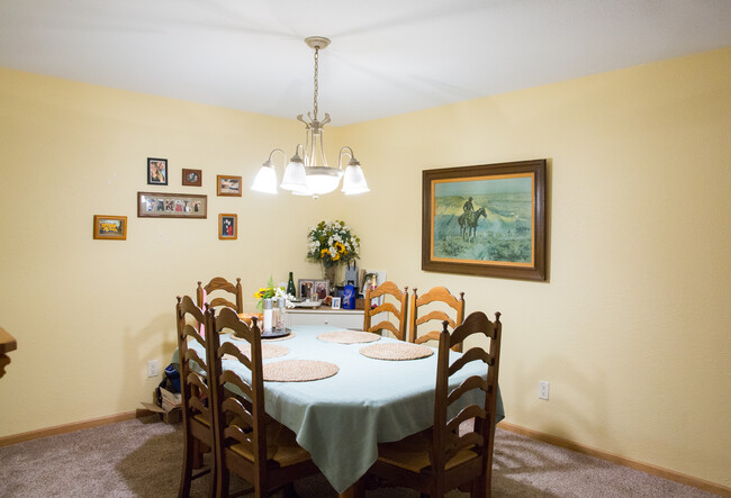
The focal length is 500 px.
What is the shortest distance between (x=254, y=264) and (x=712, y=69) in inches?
133

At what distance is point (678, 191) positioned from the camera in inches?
110

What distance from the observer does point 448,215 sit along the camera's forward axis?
386cm

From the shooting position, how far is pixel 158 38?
8.61ft

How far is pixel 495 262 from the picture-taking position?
3568 mm

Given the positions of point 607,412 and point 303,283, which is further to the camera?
point 303,283

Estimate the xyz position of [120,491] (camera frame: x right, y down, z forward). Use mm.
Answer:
(-1274, 1265, 2611)

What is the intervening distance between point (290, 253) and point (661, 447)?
3.07 m

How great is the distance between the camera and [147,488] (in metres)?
2.64

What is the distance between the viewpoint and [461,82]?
10.9 feet

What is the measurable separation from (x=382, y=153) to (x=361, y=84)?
103 cm

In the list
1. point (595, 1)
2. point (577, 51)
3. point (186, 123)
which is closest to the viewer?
point (595, 1)

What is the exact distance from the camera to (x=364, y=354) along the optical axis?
257 cm

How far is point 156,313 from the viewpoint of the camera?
3742 millimetres

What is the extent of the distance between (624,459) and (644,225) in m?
1.39

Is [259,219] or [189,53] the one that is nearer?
[189,53]

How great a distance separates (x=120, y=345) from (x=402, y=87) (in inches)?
106

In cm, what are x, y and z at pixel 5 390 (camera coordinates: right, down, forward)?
(-227, 89, 316)

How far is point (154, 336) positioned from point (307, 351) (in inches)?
66.1

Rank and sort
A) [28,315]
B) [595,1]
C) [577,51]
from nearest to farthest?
[595,1], [577,51], [28,315]

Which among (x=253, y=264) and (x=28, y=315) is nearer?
(x=28, y=315)

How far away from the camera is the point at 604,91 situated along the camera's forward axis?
3.07 m

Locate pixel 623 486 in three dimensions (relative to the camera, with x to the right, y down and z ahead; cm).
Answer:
(141, 130, 274)
